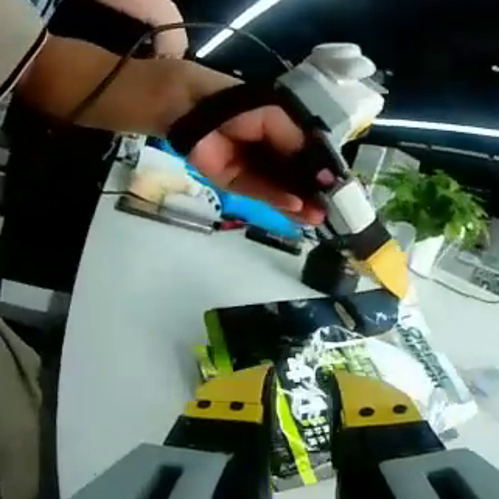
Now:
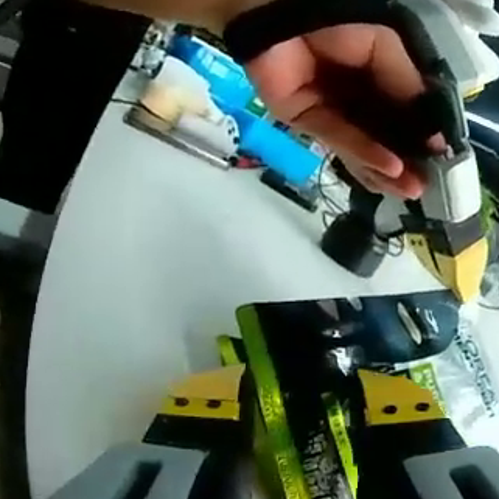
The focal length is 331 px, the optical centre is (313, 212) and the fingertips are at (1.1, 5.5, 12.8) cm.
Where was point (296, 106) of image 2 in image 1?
[226, 179]
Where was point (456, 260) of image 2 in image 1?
[369, 262]
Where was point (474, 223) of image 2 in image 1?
[376, 229]
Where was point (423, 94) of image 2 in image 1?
[306, 146]
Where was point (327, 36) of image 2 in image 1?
[232, 125]
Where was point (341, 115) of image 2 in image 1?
[256, 177]
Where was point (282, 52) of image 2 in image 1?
[206, 144]
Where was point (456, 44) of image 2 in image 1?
[326, 99]
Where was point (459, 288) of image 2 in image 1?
[386, 284]
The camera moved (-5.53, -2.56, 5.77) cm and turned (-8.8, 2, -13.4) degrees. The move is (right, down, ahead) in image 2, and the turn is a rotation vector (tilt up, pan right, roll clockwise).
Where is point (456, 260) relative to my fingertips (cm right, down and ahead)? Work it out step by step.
In image 1: (369, 262)
Lens distortion: too large to triangulate
Depth ≈ 16.1 cm
Right of the camera ≈ 7.5 cm
Down from the camera ≈ 2.5 cm
From the fingertips = (right, down, depth) − fingertips = (7.5, 2.5, 16.1) − (1.1, 5.5, 12.8) = (6.4, -3.0, 3.3) cm
Would closing now pinch that exact spot? no
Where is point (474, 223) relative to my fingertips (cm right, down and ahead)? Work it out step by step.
In image 1: (376, 229)
Lens distortion: too large to triangulate
Depth ≈ 15.8 cm
Right of the camera ≈ 8.4 cm
Down from the camera ≈ 0.6 cm
From the fingertips = (right, down, depth) − fingertips = (8.4, 0.6, 15.8) − (1.1, 5.5, 12.8) = (7.3, -4.9, 3.0) cm
Would closing now pinch that exact spot? no
